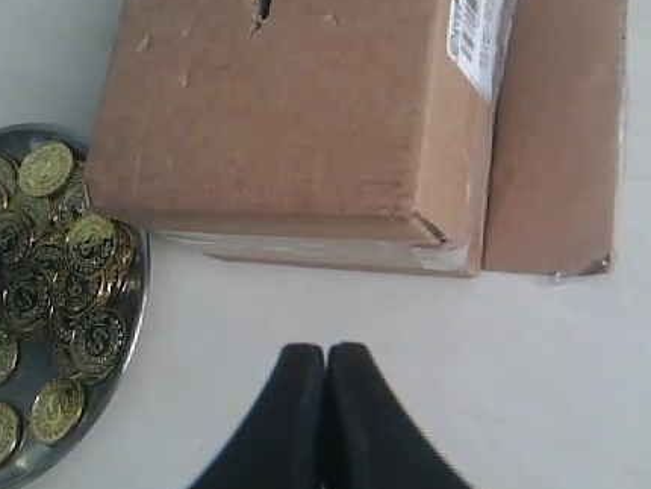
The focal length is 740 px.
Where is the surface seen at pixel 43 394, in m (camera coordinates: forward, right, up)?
(0.384, -0.142, -0.075)

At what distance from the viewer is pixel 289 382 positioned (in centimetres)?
10.2

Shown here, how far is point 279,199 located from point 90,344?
182 millimetres

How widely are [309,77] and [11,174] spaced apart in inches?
9.59

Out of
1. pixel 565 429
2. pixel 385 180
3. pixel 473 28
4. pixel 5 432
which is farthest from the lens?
pixel 5 432

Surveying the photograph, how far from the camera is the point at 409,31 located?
0.793 ft

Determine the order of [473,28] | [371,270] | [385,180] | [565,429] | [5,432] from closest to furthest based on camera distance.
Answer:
[385,180] < [473,28] < [565,429] < [371,270] < [5,432]

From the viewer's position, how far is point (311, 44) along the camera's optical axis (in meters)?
0.25

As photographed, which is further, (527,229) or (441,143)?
(527,229)

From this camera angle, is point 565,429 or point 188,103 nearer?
point 188,103

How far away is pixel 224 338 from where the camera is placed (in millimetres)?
360

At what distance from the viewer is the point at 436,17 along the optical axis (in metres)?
0.24

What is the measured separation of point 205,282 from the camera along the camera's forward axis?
0.37 meters

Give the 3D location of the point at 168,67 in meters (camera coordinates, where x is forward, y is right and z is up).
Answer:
(0.275, -0.059, 0.066)

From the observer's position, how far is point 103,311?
1.247 feet

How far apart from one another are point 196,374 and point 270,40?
0.568ft

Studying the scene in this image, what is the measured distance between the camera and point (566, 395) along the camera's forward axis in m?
0.30

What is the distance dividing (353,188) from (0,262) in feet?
0.85

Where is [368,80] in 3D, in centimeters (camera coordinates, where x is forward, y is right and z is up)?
(24.2, 1.4, 5.4)

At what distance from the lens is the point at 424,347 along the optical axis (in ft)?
1.06

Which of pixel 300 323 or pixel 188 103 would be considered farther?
pixel 300 323

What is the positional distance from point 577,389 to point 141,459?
20.1 centimetres

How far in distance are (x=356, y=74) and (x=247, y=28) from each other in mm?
49
